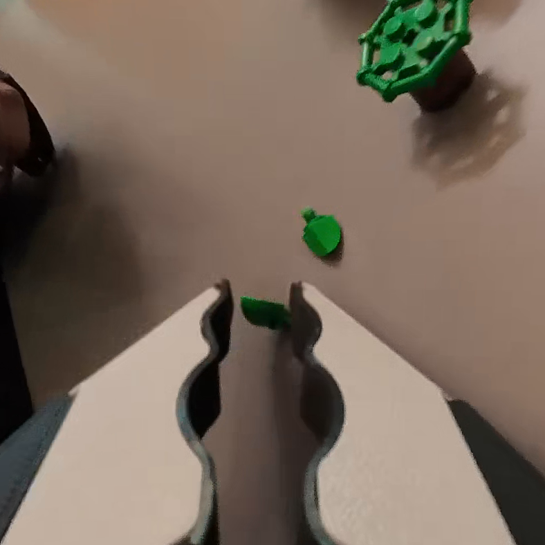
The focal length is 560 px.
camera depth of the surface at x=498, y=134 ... 0.138 m
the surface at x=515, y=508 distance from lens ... 0.072 m
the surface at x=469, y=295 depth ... 0.129 m
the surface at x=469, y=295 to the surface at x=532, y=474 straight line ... 0.056 m
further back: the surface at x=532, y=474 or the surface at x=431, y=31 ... the surface at x=431, y=31
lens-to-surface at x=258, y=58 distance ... 0.211 m
